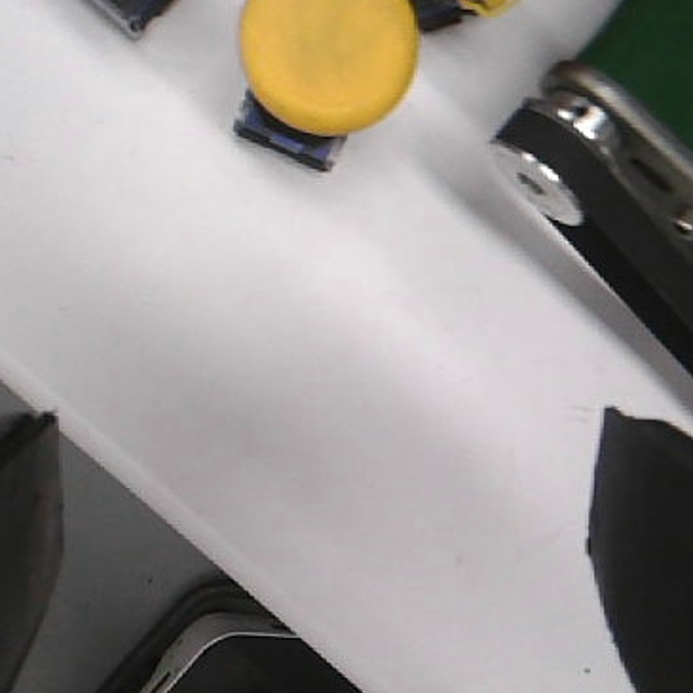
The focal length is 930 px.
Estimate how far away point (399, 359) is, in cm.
27.1
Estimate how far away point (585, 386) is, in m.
0.277
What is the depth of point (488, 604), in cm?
27.4
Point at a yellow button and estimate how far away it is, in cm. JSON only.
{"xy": [329, 21], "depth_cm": 19.4}
